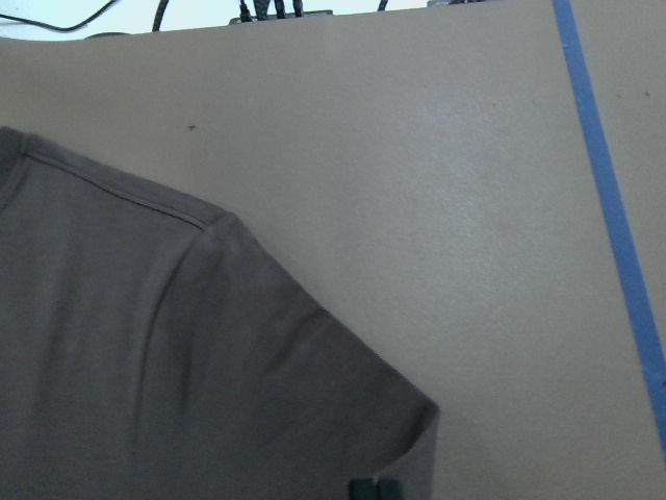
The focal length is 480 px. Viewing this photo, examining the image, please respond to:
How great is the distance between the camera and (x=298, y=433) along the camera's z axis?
0.203 metres

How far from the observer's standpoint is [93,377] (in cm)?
22.3

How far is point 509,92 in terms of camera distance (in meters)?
0.263

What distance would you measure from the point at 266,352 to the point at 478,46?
0.684 feet

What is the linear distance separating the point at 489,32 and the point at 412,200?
0.397ft

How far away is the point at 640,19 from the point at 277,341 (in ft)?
0.890

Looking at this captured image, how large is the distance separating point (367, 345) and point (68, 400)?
0.139 m

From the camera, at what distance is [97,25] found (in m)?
0.477

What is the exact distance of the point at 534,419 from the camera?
196mm

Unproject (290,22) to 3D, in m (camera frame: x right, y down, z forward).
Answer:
(-0.027, -0.142, 0.302)

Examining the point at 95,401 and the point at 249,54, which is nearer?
the point at 95,401

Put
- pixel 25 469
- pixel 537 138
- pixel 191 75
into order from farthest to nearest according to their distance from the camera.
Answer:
pixel 191 75
pixel 537 138
pixel 25 469

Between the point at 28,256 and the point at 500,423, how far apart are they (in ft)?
0.804

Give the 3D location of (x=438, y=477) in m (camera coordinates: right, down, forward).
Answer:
(0.041, 0.091, 0.191)

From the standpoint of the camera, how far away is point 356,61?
0.929 feet

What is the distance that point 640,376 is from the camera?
0.649 ft

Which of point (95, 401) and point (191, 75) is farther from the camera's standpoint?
point (191, 75)

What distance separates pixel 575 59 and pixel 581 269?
126 mm

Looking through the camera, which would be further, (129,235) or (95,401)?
(129,235)

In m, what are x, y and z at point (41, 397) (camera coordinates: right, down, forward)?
(-0.136, 0.069, 0.222)

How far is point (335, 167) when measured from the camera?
0.255m

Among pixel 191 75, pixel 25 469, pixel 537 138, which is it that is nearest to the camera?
pixel 25 469

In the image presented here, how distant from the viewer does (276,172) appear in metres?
0.258
